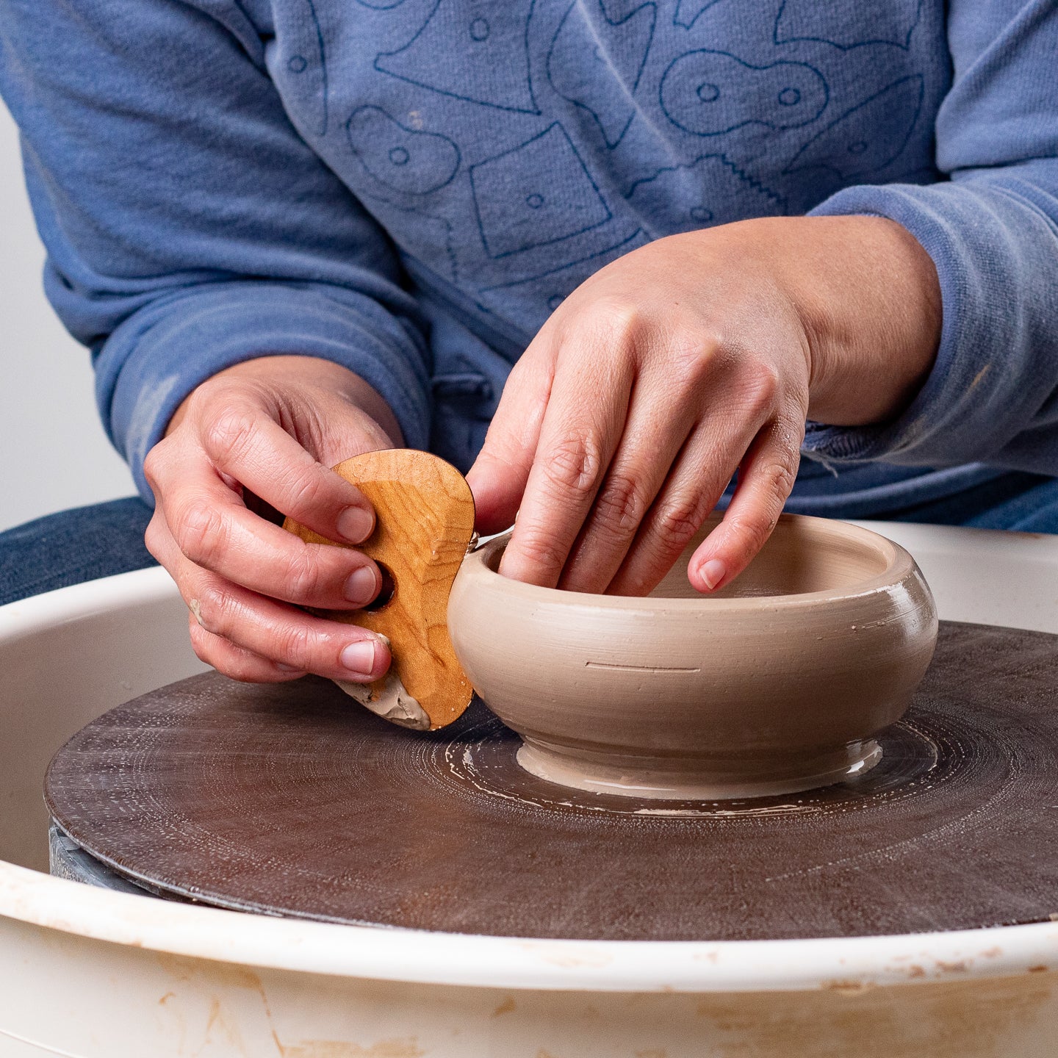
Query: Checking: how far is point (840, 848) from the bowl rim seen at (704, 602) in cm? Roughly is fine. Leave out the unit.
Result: 9
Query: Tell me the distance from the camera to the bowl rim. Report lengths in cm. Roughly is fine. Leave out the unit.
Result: 58
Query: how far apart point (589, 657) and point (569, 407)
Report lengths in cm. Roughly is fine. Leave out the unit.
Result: 9
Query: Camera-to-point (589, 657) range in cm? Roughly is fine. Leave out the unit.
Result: 59
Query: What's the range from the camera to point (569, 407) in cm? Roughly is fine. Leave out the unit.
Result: 61
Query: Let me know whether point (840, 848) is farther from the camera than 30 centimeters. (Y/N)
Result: Y
